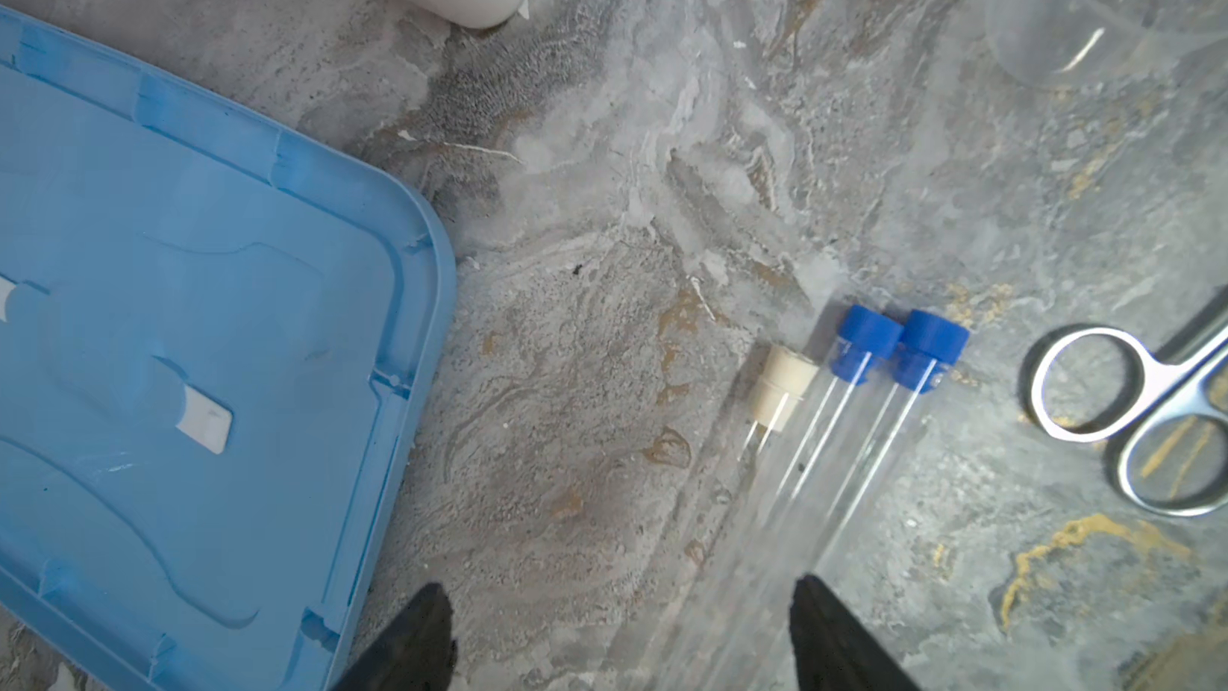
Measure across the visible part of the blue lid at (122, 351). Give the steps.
Physical size ≈ 24.8 cm
Edges: (37, 631), (202, 90)
Size in the image = √((202 − 37)² + (631 − 90)²) = 566 px
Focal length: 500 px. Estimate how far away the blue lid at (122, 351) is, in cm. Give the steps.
Distance from the camera = focal length × physical size / size in the image = 500 × 24.8 / 566 = 21.9 cm
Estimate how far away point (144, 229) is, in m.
0.22
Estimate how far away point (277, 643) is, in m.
0.21
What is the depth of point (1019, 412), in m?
0.15
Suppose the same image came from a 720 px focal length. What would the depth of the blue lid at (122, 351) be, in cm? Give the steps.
Distance from the camera = focal length × physical size / size in the image = 720 × 24.8 / 566 = 31.5 cm
